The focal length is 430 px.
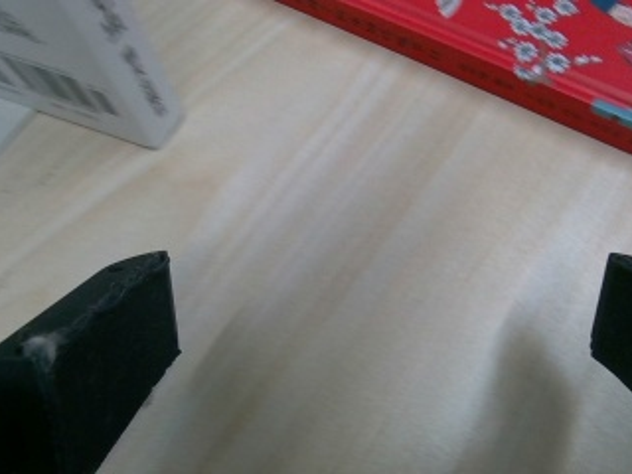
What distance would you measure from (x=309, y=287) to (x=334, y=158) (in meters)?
0.041

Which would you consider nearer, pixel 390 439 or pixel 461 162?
pixel 390 439

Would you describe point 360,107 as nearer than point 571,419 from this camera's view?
No

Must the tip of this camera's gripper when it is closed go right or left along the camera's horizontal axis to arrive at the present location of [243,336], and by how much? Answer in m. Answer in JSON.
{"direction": "left", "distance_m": 0.035}

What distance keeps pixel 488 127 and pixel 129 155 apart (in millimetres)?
112

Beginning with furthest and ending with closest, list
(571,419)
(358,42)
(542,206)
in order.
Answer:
(358,42) → (542,206) → (571,419)

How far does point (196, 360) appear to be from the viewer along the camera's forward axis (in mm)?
107

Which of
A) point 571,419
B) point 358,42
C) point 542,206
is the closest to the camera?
point 571,419

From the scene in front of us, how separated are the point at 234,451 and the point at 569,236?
104 mm

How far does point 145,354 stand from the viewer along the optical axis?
0.072 meters

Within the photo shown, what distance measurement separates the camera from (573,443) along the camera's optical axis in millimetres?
94

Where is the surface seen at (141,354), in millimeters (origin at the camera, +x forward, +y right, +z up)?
(71, -28, -19)

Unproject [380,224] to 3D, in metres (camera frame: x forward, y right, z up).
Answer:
(0.120, 0.018, 0.004)

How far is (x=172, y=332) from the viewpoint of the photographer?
3.19 inches

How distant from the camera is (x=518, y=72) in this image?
12.8 centimetres

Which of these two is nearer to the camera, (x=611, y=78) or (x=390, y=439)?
(x=390, y=439)

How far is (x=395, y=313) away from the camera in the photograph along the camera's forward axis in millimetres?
109

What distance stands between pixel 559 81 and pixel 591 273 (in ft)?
0.195

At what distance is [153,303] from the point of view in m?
0.074

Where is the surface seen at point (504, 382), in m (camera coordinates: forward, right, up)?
(0.101, 0.046, -0.035)

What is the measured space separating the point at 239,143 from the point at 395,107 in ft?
0.167

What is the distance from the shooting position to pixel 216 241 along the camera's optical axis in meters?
0.120

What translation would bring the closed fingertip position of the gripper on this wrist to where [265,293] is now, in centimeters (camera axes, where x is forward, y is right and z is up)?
(0.1, -3.0, -0.7)

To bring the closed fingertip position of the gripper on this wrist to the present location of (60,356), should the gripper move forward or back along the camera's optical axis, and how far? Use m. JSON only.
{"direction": "back", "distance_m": 0.058}

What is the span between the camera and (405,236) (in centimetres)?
11.8

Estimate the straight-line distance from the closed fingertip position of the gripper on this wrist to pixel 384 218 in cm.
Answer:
1.5

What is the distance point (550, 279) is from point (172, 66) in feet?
0.446
